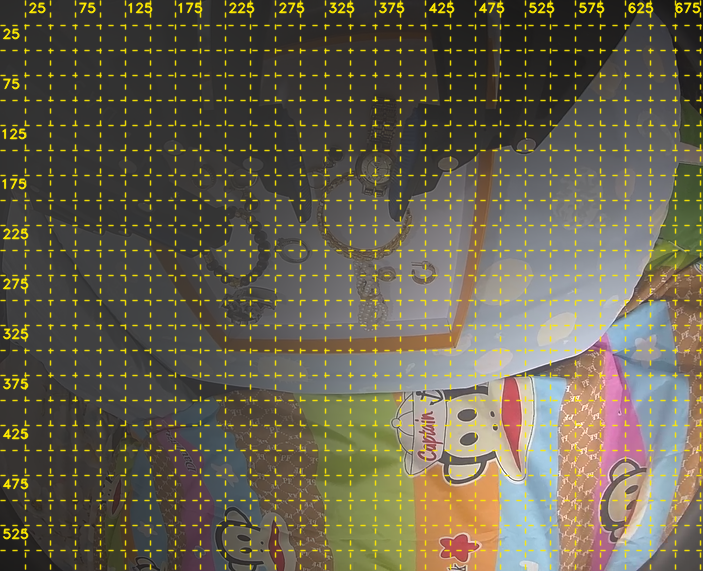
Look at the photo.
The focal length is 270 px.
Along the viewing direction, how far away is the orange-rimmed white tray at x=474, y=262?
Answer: Looks like 0.147 metres.
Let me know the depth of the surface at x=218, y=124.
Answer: Depth: 0.057 metres.
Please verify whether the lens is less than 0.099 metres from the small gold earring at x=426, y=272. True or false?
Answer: False
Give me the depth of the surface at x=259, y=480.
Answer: I'd say 0.359 metres.
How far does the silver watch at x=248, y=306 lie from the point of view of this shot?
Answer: The depth is 0.212 metres.
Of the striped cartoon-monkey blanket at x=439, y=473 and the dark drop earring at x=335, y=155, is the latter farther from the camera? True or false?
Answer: False
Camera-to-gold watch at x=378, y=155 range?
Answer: It's 0.123 metres away.
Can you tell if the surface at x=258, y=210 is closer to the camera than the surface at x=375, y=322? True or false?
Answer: True
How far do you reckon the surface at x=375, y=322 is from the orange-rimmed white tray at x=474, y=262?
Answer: Roughly 0.097 metres in a straight line.
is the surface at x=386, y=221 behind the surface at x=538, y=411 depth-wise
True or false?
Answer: False
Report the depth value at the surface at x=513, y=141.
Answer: About 0.064 metres.
